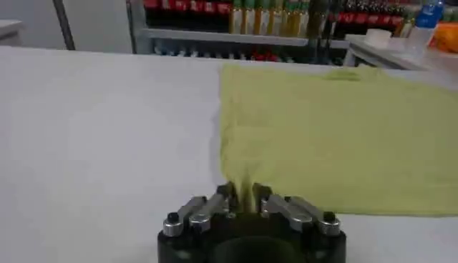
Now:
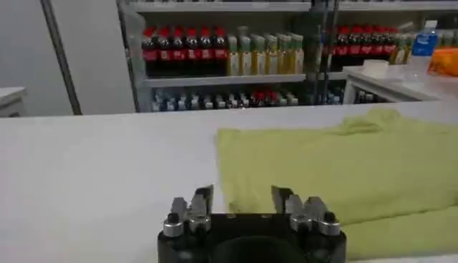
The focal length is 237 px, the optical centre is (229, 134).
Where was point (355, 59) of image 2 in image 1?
[359, 29]
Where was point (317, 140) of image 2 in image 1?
[307, 92]
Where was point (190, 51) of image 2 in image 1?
[193, 2]
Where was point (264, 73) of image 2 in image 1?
[266, 34]
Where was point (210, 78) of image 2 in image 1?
[211, 34]
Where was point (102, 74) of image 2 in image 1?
[99, 20]
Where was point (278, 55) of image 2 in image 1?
[283, 16]
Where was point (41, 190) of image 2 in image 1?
[49, 107]
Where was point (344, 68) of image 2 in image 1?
[347, 36]
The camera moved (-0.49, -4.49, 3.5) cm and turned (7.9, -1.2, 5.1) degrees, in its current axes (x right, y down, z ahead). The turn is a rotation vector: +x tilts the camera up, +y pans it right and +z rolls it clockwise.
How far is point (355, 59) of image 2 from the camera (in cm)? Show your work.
In image 1: (359, 29)
Lens distortion: small
With the camera's turn undone = (359, 29) rotated by (-7.9, 1.2, -5.1) degrees = (350, 54)
Parallax in x = 350 - 355 = -5 px, too small to triangulate
Depth by eye ≈ 136.5 cm
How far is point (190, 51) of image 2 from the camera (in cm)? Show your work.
In image 1: (193, 2)
Lens distortion: small
With the camera's turn undone = (193, 2) rotated by (-7.9, 1.2, -5.1) degrees = (191, 45)
Parallax in y = 45 - 51 = -6 px, too small to triangulate
Depth by eye ≈ 122.3 cm
